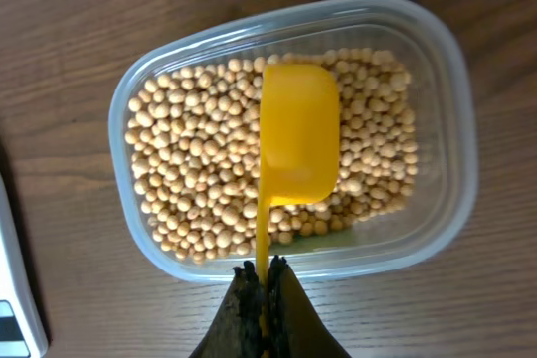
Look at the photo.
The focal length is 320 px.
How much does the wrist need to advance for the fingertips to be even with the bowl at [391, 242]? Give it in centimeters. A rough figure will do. 5 centimeters
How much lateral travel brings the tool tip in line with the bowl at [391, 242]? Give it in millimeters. Right 61 millimeters
